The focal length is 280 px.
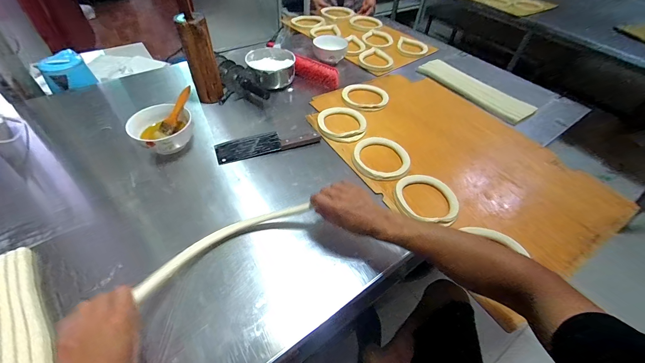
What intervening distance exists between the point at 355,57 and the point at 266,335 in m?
1.061

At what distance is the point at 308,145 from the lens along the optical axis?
0.804m

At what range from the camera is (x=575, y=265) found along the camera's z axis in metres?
0.594

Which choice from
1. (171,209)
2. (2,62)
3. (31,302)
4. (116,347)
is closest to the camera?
(116,347)

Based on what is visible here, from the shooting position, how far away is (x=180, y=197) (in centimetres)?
67.0

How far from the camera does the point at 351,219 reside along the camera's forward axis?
1.678ft

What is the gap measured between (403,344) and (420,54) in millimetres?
1168

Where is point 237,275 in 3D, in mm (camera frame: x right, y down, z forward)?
(-165, 183, 546)

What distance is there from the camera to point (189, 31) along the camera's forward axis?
0.753 meters

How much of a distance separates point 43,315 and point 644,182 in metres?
2.689

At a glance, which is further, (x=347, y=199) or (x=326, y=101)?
(x=326, y=101)

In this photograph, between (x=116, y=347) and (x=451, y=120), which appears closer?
(x=116, y=347)

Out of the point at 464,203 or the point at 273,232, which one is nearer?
the point at 273,232

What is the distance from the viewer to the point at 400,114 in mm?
1012

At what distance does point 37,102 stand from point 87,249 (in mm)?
746

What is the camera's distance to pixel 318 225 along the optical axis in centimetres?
63.8

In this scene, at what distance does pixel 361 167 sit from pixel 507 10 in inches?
69.47

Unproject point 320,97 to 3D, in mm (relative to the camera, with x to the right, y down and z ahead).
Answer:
(-7, -291, 969)

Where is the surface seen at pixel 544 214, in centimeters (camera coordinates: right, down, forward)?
(51.4, 7.6, 64.8)

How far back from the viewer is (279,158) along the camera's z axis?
29.98 inches

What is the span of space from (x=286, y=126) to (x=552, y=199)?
2.388 feet

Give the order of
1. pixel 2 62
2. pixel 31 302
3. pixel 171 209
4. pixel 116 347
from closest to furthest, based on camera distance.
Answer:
pixel 116 347 → pixel 31 302 → pixel 171 209 → pixel 2 62

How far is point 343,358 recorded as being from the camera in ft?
3.625
